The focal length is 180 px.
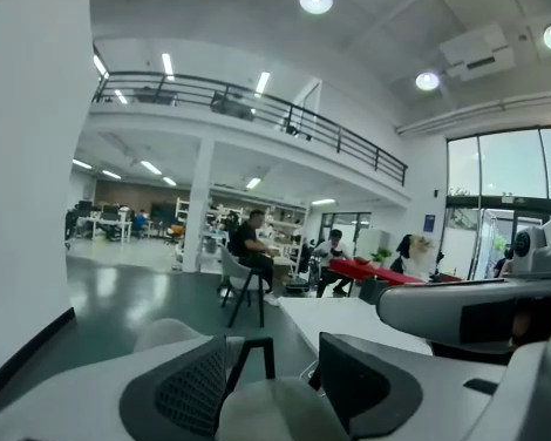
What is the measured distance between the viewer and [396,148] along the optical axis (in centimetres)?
474.5

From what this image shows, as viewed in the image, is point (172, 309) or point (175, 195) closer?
point (172, 309)

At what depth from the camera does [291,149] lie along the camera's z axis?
131.55 inches

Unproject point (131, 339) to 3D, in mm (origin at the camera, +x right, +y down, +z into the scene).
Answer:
(-1113, 875, 933)

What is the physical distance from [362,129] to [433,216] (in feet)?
9.609

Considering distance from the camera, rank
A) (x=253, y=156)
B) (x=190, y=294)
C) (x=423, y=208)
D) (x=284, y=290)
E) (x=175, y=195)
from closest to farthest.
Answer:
1. (x=190, y=294)
2. (x=284, y=290)
3. (x=253, y=156)
4. (x=423, y=208)
5. (x=175, y=195)

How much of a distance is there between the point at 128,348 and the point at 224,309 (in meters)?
1.086

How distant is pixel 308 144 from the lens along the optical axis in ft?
10.970

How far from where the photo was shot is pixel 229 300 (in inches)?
79.87

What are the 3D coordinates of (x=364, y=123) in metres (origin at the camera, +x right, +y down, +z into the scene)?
(2.383, -2.692, 4.383)

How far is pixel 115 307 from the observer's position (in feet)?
4.058

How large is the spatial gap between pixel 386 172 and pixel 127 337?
5.902 metres

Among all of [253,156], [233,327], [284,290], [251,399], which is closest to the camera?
[251,399]

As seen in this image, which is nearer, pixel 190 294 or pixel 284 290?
pixel 190 294

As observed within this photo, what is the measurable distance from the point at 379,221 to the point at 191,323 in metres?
5.958

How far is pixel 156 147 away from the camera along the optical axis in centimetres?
357.9

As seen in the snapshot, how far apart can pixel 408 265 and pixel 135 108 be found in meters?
6.816

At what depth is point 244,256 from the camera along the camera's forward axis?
2.196m

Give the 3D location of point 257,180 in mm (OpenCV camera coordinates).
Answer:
(-499, -1135, 4930)

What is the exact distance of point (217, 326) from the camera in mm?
1415

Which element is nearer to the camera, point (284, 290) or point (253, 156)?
point (284, 290)

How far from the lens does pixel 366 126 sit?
4409mm

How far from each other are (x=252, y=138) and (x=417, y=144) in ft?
16.230
